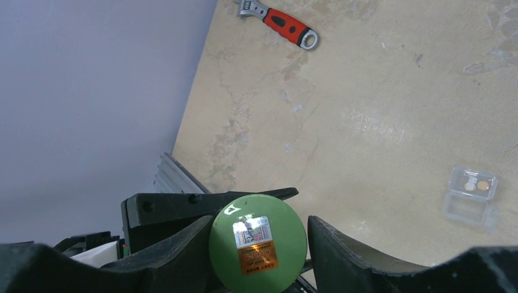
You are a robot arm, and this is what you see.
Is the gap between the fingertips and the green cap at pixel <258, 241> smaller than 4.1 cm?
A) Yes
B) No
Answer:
A
